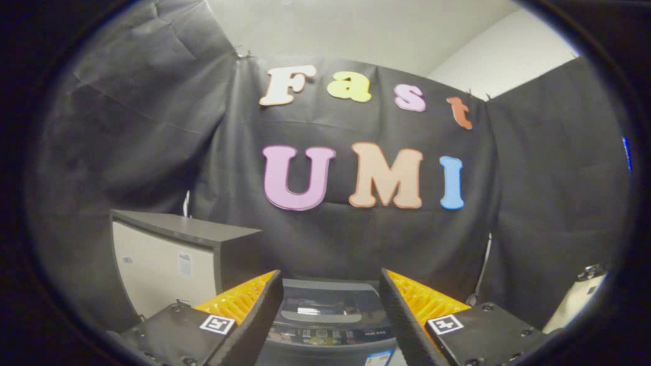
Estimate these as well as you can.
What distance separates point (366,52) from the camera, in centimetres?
174.2
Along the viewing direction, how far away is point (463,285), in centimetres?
72.6
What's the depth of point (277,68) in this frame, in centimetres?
93.4
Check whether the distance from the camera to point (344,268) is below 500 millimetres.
No
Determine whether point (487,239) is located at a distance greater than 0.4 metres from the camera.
Yes
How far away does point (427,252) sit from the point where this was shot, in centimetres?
75.5
